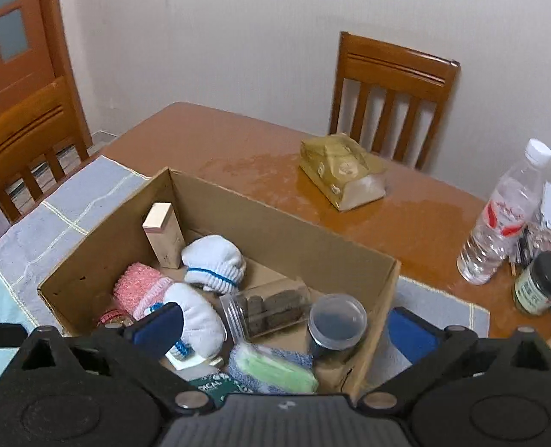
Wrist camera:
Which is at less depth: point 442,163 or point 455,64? That's point 455,64.
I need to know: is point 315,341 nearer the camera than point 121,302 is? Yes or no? yes
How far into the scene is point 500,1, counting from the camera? 57.2 centimeters from the camera.
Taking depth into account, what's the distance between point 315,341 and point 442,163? Somewhere around 99.7 centimeters.
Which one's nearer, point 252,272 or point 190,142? That would be point 252,272.
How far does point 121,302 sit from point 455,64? That's roughly 103.1 centimeters.
